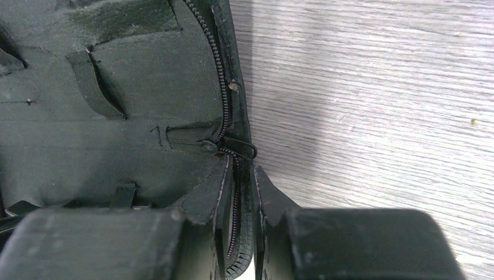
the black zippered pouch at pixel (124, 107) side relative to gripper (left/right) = Left
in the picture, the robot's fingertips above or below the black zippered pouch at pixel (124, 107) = Below
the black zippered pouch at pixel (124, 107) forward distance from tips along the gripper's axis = 2.9 centimeters
